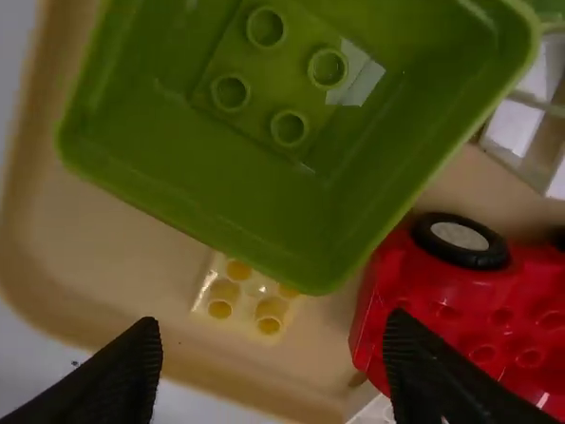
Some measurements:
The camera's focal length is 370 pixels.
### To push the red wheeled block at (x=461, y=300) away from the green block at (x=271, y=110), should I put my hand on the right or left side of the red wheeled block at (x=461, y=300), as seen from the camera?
left

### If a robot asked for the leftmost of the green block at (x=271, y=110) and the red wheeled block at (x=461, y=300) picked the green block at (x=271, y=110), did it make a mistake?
no

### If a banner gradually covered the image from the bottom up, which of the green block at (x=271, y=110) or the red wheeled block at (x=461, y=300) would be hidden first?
the red wheeled block

